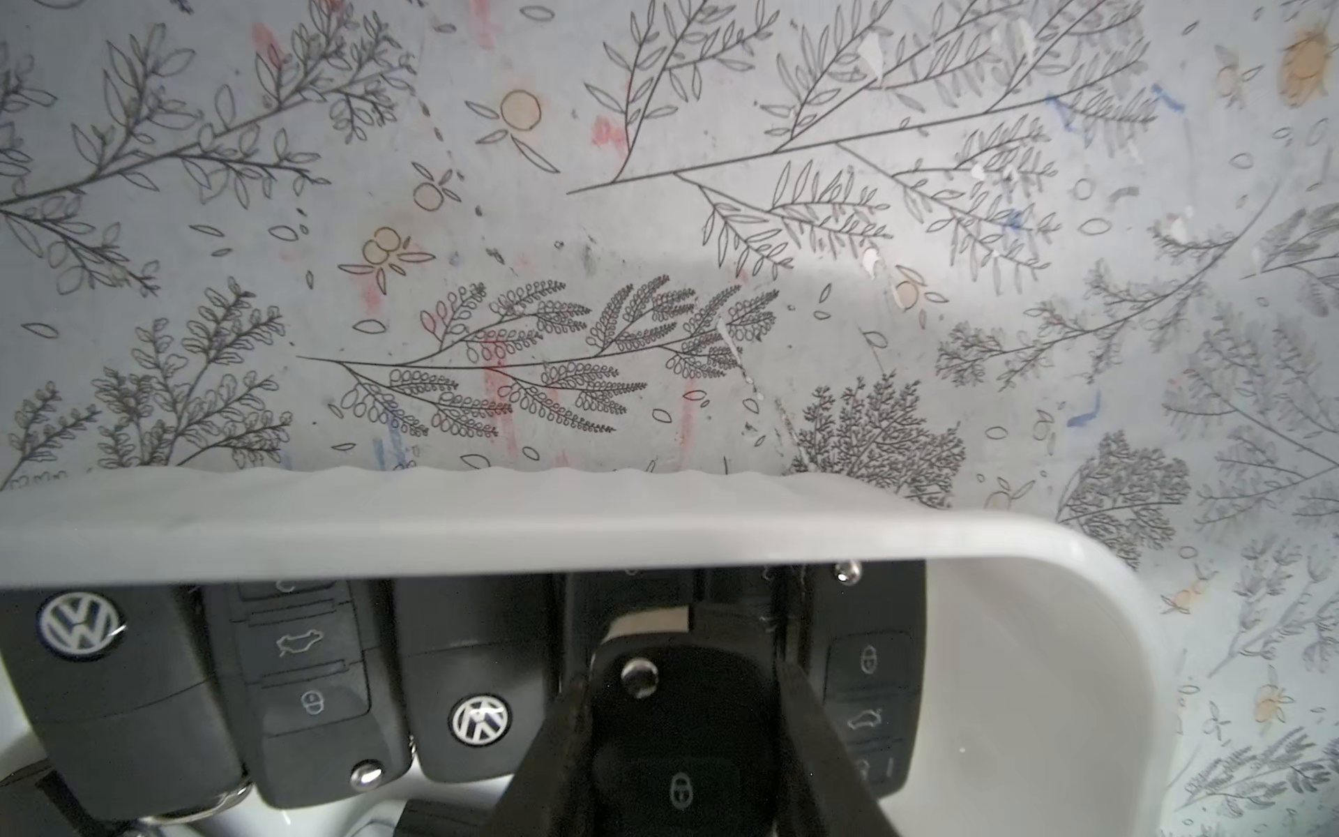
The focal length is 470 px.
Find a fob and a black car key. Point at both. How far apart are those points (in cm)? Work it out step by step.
Fob: pixel (471, 623), depth ~ 10.5 cm
Black car key: pixel (309, 681), depth ~ 9.9 cm
Gap in the image plane ~ 3.3 cm
Depth gap = 10.5 - 9.9 = 0.6 cm
Total distance = sqrt(gap in the image plane**2 + depth gap**2) = sqrt(3.3**2 + 0.6**2) = 3.4 cm
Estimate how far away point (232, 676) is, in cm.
9.6
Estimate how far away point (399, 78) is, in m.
0.101
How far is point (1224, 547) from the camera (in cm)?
17.5
